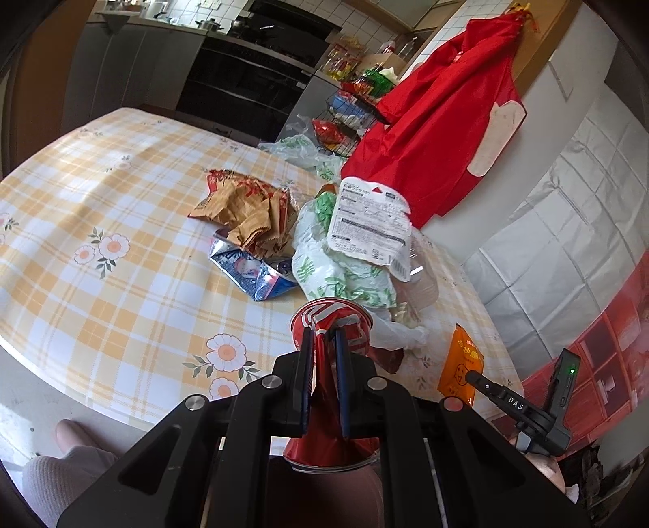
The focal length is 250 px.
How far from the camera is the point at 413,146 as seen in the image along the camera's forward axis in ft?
1.853

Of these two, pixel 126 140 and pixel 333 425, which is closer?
pixel 333 425

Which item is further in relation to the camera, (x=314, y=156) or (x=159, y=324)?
(x=314, y=156)

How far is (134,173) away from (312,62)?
2177 mm

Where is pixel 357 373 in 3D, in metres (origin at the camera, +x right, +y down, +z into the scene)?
(0.013, 0.037, 0.084)

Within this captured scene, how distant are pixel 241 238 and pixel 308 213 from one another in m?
0.090

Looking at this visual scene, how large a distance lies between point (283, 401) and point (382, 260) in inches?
7.94

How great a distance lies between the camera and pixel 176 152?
0.376m

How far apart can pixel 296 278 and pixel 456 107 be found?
2.029ft

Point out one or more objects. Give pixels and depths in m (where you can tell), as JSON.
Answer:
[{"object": "crushed red can", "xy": [329, 321], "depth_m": 0.120}, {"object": "crumpled brown wrapper", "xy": [252, 211]}, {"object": "blue foil pack", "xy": [252, 272], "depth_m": 0.283}, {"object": "table", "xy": [122, 203], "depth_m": 0.239}, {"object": "green-printed plastic bag", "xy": [345, 268], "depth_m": 0.249}]

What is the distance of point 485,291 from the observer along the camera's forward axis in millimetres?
846

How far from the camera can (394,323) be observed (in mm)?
257

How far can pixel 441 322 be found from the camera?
463mm

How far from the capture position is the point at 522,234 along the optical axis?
716 millimetres

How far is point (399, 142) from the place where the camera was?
22.40 inches

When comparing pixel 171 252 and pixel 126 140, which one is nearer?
pixel 171 252

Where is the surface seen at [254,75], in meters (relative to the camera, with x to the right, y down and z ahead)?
(-0.496, -1.427, 1.374)

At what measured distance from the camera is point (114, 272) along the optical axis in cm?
18.6
